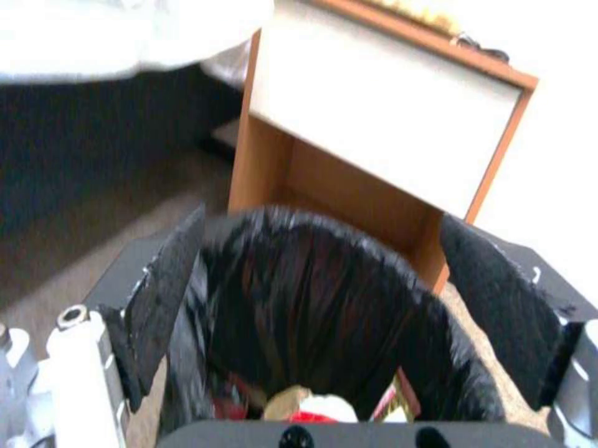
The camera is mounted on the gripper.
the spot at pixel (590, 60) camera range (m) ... 0.64
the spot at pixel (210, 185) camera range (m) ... 0.86
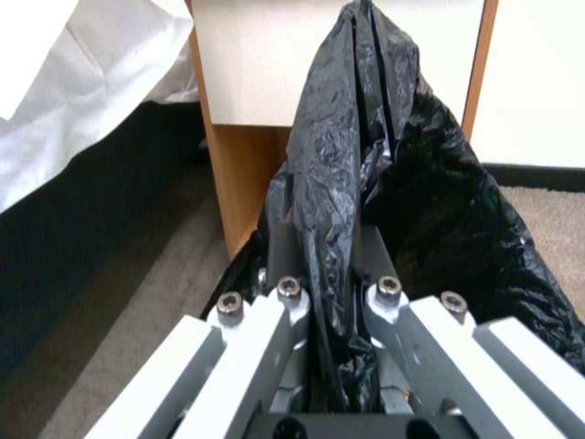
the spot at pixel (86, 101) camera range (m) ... 0.30
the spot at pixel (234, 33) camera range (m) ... 0.41
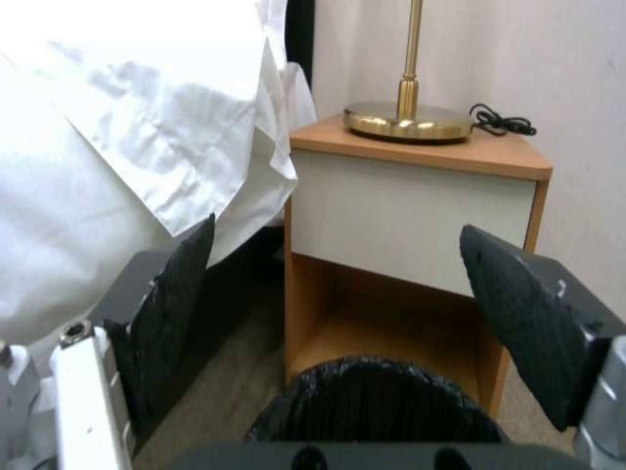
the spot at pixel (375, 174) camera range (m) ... 0.49
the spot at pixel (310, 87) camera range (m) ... 0.89
